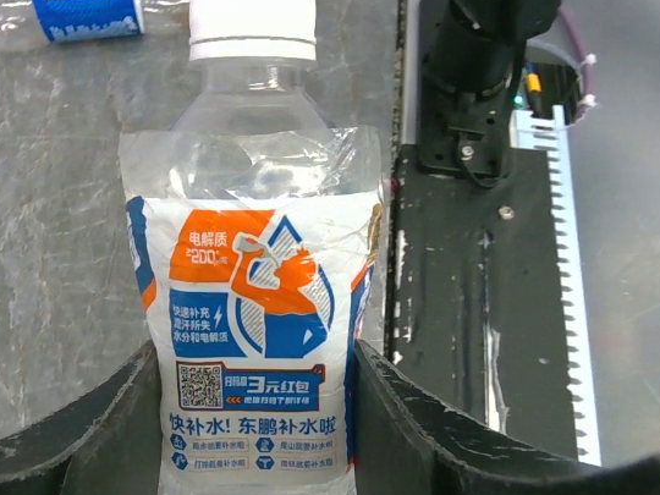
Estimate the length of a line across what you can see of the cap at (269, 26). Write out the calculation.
Actual size: about 2.8 cm
Opposite edges: (191, 26), (314, 26)
Apparent size = 314 - 191 = 123 px
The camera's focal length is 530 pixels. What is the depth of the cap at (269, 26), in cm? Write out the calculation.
Distance from the camera = focal length * actual size / apparent size = 530 * 2.8 / 123 = 12.1 cm
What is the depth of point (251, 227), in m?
0.109
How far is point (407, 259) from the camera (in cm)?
37.0
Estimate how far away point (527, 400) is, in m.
0.328
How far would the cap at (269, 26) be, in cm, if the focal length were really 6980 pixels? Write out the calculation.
Distance from the camera = focal length * actual size / apparent size = 6980 * 2.8 / 123 = 158.9 cm
